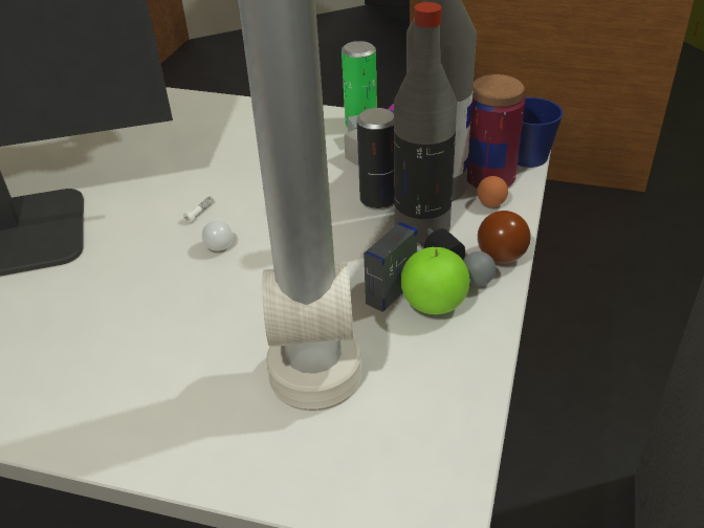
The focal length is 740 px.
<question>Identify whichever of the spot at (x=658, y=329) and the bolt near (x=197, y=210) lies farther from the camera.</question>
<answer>spot at (x=658, y=329)</answer>
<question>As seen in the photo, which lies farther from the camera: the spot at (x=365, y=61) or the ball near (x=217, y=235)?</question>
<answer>spot at (x=365, y=61)</answer>
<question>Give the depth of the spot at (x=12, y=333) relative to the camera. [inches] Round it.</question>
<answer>35</answer>
